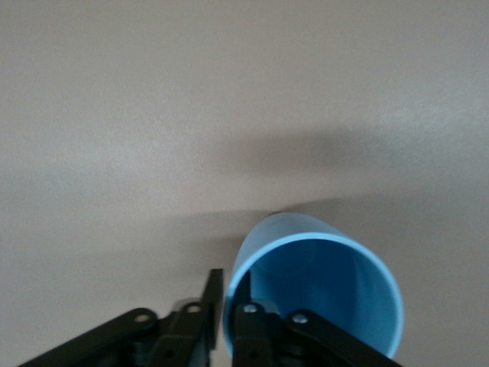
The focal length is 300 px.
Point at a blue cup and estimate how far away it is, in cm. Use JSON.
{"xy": [304, 265], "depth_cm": 21.8}
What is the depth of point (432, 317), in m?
0.23
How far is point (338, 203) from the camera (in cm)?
21.7
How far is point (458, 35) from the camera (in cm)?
20.6
